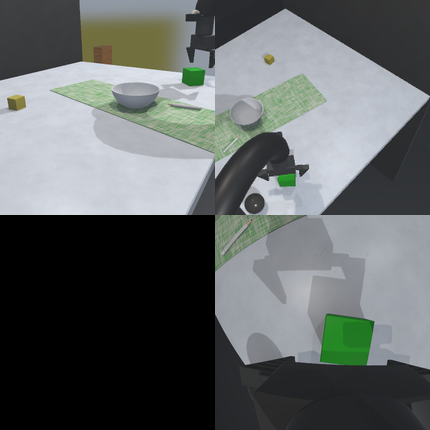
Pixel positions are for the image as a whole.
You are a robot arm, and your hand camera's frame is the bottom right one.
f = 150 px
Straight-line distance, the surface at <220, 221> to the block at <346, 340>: thirty-six centimetres.
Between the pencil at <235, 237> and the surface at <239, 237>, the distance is one centimetre.
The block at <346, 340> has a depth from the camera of sixteen centimetres.
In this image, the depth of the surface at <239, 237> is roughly twenty-two centimetres.
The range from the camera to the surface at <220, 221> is twenty-two centimetres.
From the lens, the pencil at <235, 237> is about twenty-one centimetres away.
